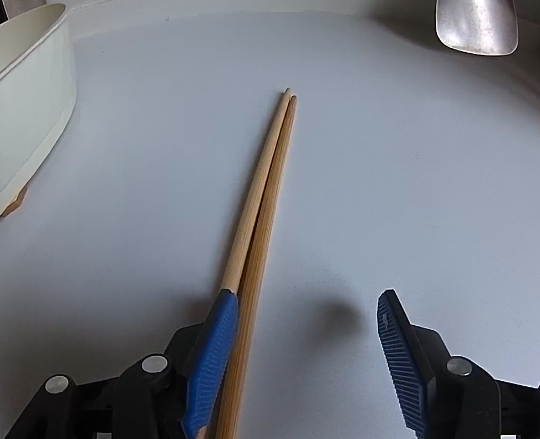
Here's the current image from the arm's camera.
Report the depth value at pixel (x=193, y=36). Roughly is fine. Write numbers in words.
thirty-one centimetres

Report the depth value at pixel (x=97, y=344). Roughly is fine. Write numbers in words.
thirteen centimetres

Report the depth value at pixel (x=398, y=199). Roughly is fine. Write numbers in words.
seventeen centimetres

Report the depth value at pixel (x=258, y=51). Roughly is fine. Write numbers in words.
twenty-seven centimetres

Report the depth value at pixel (x=106, y=424). Roughly is fine. Write numbers in words.
seven centimetres

Report the depth value at pixel (x=26, y=309). Roughly is fine. Write numbers in words.
fourteen centimetres

